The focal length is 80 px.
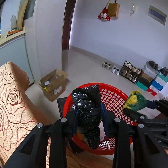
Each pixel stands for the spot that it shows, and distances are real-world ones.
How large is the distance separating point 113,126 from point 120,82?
4.608 ft

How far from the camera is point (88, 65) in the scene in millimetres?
1541

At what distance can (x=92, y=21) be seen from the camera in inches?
53.04

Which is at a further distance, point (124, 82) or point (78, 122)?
point (124, 82)

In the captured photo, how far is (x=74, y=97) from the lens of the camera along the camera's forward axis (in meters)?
0.10

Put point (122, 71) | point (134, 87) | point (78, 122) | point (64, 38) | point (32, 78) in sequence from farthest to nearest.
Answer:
point (64, 38)
point (122, 71)
point (134, 87)
point (32, 78)
point (78, 122)

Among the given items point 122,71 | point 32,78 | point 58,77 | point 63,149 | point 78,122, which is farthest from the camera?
point 122,71

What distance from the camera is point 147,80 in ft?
3.88

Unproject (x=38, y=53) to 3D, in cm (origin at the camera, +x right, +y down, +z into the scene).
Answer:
(-41.1, -26.9, 59.5)

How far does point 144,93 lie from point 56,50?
5.381 ft

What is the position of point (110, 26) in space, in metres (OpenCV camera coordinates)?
(0.511, -1.163, 1.215)

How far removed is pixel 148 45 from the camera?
992 mm

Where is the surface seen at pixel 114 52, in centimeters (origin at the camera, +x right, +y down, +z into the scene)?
(64.1, -68.3, 150.9)

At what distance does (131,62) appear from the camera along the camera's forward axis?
140.0 centimetres

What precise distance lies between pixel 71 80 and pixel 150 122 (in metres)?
1.16

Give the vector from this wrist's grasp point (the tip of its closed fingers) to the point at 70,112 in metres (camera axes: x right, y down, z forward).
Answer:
(-0.026, -0.004, -0.038)

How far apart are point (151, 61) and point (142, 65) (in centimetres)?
27.7

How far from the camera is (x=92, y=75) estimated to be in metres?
1.34

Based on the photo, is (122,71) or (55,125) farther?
(122,71)

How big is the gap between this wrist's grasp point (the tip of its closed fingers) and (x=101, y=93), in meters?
0.14

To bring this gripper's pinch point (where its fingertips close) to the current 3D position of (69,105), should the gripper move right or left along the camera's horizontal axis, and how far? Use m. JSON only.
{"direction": "left", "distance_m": 0.044}

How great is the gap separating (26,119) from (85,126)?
13.1cm

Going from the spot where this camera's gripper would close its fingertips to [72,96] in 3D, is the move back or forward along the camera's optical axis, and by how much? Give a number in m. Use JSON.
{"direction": "back", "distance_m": 0.025}

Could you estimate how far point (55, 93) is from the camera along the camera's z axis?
0.87 m

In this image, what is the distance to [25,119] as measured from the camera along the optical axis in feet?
0.41

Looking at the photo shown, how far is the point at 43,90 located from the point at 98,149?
852 millimetres

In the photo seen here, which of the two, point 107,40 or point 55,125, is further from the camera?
point 107,40
